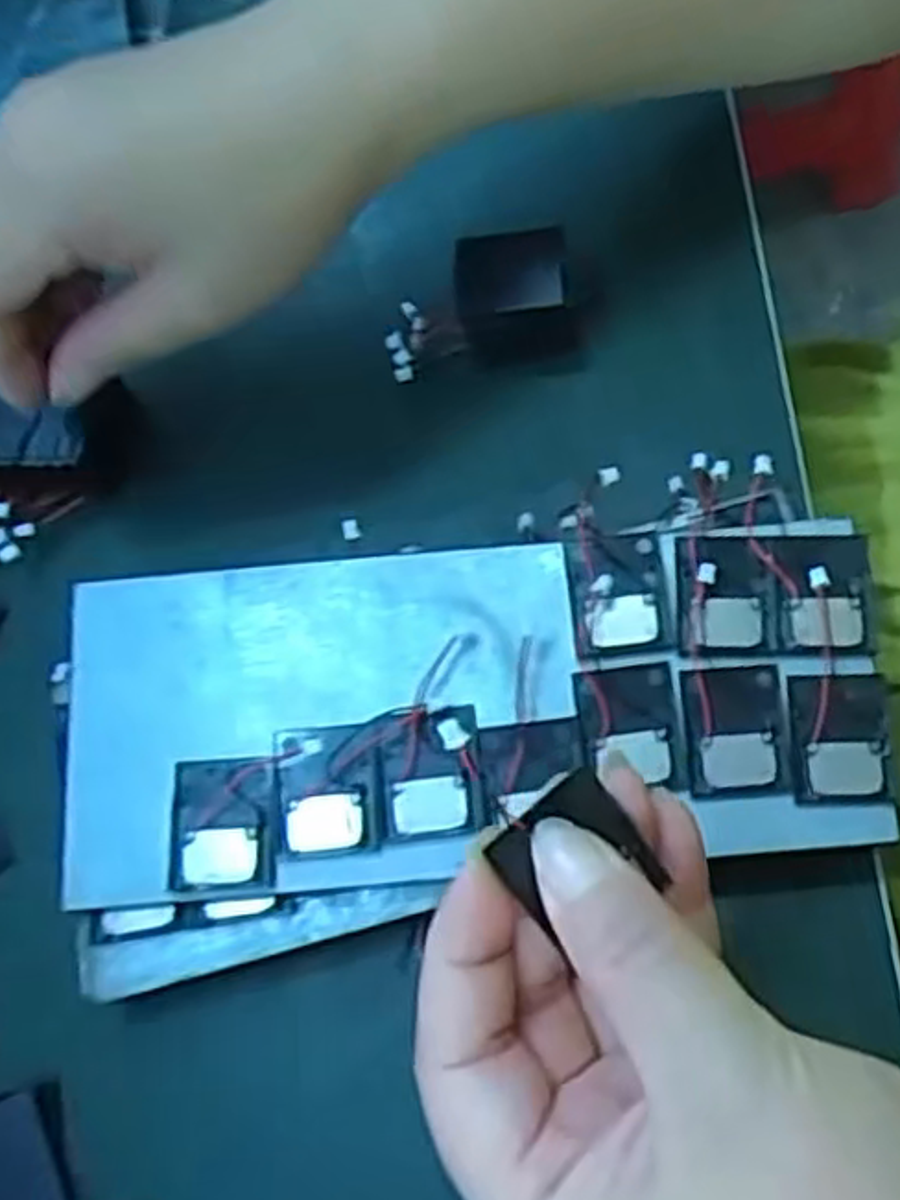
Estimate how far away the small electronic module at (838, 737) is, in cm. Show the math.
Opposite edges: (838, 673), (838, 803)
Real span ~ 3.1 cm
Apparent span = 803 - 673 = 130 px
Focal length ~ 1160 px
Distance = focal length * real span / apparent span = 1160 * 3.1 / 130 = 27.7 cm
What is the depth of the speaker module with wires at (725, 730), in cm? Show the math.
Opposite edges: (732, 665), (732, 795)
Real span ~ 3.1 cm
Apparent span = 795 - 665 = 130 px
Distance = focal length * real span / apparent span = 1160 * 3.1 / 130 = 27.7 cm
